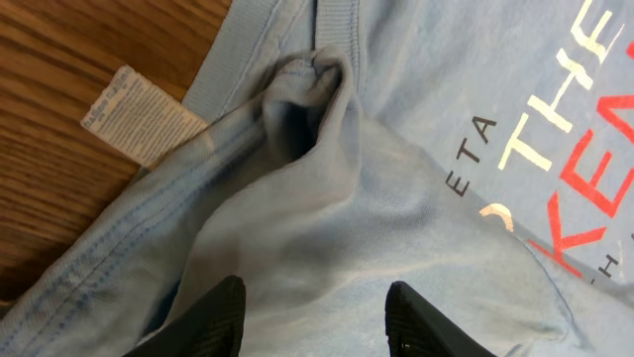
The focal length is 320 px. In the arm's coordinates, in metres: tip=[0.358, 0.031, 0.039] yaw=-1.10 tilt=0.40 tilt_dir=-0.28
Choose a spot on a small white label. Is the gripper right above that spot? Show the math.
Small white label: at (137, 118)
Where the gripper would land: (290, 247)
Gap right in the image ~ -0.055 m
Gap up in the image ~ 0.051 m
Image right, in the arm's axes = (cos(yaw), sin(yaw)) = (cos(-1.10), sin(-1.10)) = (0.454, -0.891)
Image up, in the arm's axes = (-sin(yaw), cos(yaw)) = (0.891, 0.454)
Move = gap right * image right + gap up * image up = -0.055 * (0.454, -0.891) + 0.051 * (0.891, 0.454) = (0.020, 0.072) m
New position = tip + move = (0.358, 0.031) + (0.020, 0.072) = (0.378, 0.103) m
Length of the move = sqrt(0.020**2 + 0.072**2) = 0.075 m
Lined up (within 0.02 m)? 0.075 >= 0.02, so no
